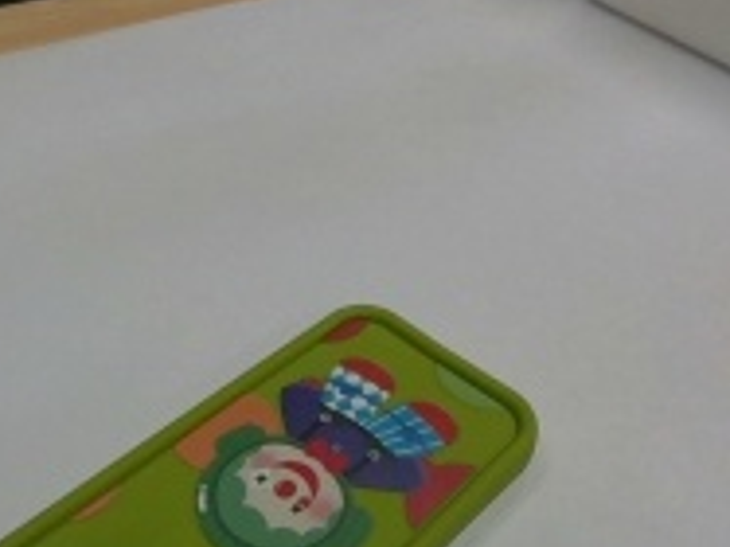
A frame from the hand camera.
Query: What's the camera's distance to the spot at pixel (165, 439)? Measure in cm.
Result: The depth is 22.3 cm.
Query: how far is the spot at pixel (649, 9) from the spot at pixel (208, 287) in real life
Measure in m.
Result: Looks like 0.324 m.
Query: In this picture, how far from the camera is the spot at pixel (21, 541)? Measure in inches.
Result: That's 7.7 in.
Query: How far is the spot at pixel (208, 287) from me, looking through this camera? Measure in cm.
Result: It's about 29.2 cm away.
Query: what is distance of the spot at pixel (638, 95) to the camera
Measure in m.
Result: Roughly 0.434 m.
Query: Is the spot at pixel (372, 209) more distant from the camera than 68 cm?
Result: nope
